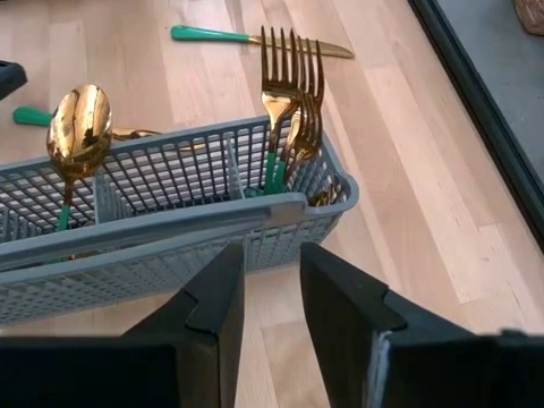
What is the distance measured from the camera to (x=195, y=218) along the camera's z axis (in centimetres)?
16.9

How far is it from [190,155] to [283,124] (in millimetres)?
76

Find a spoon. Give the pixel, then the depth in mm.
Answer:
[77,130], 247 mm

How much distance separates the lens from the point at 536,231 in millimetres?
394

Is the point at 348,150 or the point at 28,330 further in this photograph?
the point at 348,150

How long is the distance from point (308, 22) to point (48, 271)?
1.443 ft

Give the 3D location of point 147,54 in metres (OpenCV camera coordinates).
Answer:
(-0.158, -0.189, 0.454)

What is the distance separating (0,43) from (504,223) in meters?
0.638

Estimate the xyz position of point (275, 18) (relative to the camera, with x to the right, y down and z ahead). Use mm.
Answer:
(5, -246, 490)

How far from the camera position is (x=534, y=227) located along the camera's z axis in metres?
0.396

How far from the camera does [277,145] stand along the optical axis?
0.281 metres

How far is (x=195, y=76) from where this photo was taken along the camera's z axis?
44.6 cm

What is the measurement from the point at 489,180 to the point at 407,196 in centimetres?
9.3

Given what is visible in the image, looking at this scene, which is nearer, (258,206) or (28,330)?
(258,206)

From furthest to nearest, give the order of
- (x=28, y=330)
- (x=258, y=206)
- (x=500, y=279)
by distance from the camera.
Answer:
(x=500, y=279) > (x=28, y=330) > (x=258, y=206)

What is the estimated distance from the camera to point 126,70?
17.45 inches

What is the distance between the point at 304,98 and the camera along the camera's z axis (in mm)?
249

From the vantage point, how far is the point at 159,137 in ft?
0.866
